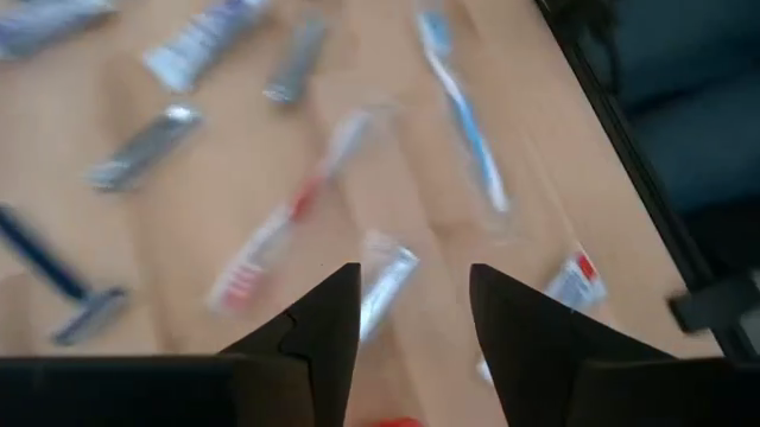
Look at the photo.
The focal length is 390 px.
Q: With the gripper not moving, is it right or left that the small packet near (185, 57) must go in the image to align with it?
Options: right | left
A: right
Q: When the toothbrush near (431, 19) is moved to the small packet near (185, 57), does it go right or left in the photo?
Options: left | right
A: left
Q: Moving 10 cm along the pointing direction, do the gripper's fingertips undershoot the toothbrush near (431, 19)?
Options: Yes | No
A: Yes
